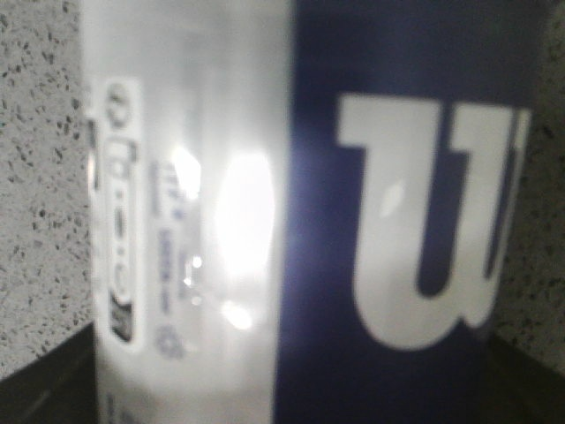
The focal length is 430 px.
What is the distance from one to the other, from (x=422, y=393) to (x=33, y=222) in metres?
0.125

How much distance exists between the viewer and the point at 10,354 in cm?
15.0

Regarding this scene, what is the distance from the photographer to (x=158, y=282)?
6.7cm

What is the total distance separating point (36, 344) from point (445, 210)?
0.144 m

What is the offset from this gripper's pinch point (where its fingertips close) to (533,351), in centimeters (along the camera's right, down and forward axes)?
(6.8, 0.9, 0.4)

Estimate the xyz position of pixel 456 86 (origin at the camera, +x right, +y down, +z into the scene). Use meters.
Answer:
(0.025, -0.017, 0.063)

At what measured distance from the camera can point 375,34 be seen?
0.196 feet

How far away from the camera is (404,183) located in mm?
63

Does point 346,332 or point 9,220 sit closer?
point 346,332

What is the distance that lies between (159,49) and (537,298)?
114 mm

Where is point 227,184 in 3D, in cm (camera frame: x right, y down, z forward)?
(-0.8, -0.3, 6.1)

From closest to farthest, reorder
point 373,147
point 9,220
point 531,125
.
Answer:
point 373,147
point 531,125
point 9,220

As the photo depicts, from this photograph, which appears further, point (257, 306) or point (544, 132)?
point (544, 132)

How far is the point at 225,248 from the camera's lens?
6.3cm

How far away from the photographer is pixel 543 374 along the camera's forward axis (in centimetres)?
7.4

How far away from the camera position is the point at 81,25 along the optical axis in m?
0.124

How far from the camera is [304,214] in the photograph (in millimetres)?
61

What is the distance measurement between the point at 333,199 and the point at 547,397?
45 mm

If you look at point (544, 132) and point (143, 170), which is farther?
point (544, 132)

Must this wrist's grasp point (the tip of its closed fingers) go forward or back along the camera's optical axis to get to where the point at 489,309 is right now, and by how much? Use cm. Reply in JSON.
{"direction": "back", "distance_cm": 3.0}

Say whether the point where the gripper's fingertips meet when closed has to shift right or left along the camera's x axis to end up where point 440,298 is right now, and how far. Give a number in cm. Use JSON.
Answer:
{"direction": "right", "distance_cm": 2.4}

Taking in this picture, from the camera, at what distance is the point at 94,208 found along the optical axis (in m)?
0.076

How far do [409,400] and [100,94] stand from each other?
0.070 metres

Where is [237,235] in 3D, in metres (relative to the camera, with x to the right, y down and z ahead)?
(-0.007, 0.005, 0.062)

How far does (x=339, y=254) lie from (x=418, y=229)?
0.013 metres

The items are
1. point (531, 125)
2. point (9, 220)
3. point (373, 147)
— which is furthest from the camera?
point (9, 220)

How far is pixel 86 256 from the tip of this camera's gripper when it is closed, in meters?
0.069
